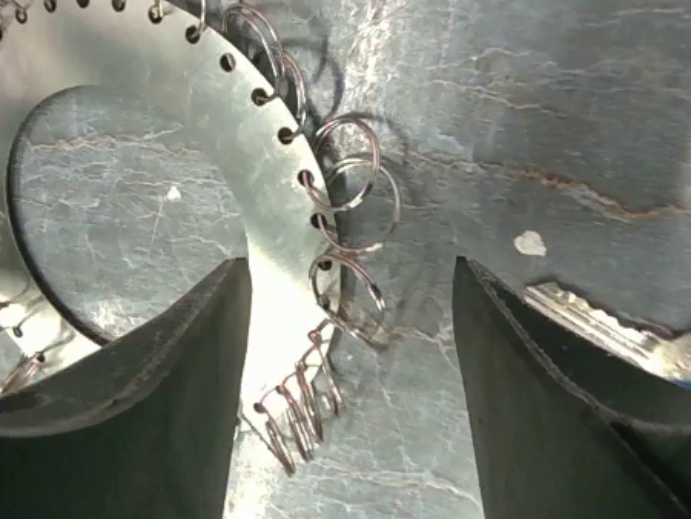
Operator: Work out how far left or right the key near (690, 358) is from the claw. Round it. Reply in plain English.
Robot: The horizontal offset in the image from the tool tip to the key near (690, 358) is 0.08 metres to the right.
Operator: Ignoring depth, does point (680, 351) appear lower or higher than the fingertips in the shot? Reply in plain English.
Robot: In the shot, point (680, 351) appears lower than the fingertips.
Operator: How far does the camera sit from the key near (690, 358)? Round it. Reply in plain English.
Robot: The estimated depth of the key near (690, 358) from the camera is 0.15 metres.
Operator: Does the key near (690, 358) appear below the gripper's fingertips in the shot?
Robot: Yes.
